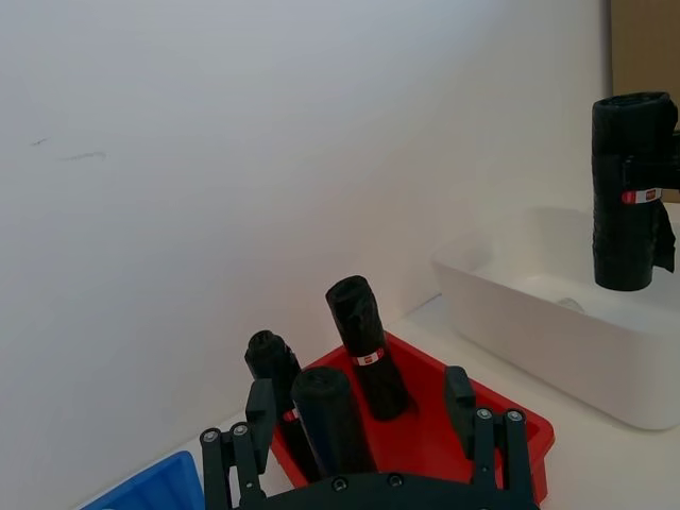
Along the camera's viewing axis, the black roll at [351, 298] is 39 cm out.
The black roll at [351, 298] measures 4 cm across.
